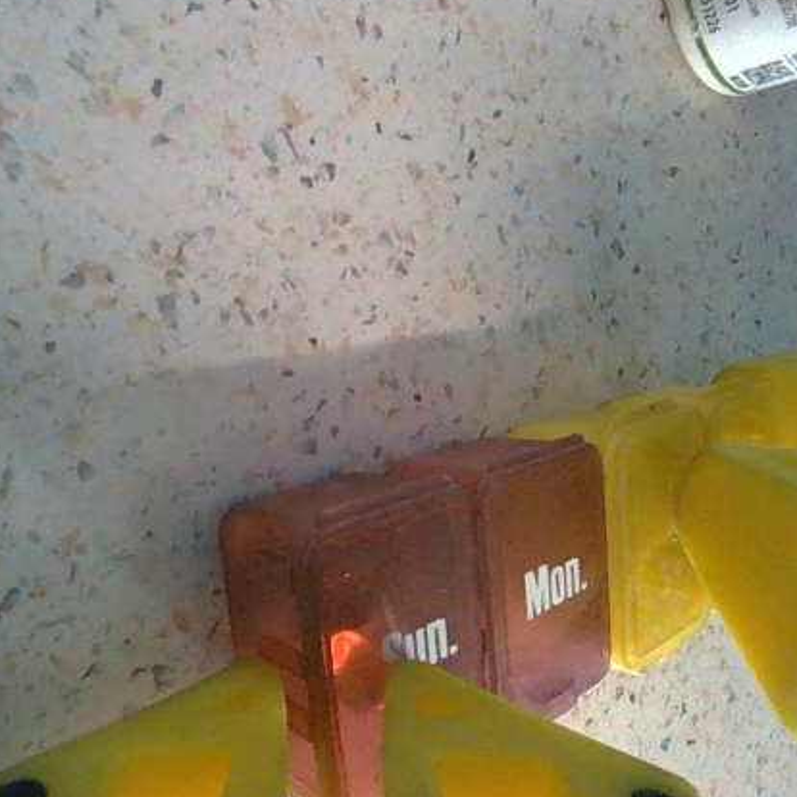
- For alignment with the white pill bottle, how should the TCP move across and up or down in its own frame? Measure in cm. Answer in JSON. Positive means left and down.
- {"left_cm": -8.3, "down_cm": -7.7}
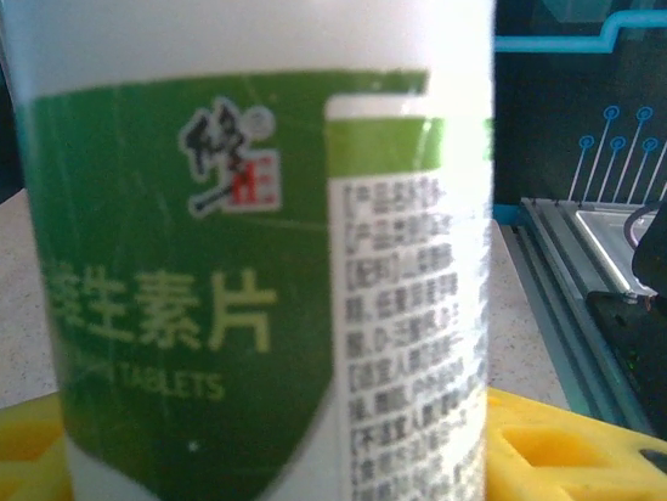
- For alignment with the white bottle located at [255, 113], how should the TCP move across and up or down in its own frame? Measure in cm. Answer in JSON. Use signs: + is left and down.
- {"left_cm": 0.3, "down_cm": -6.2}
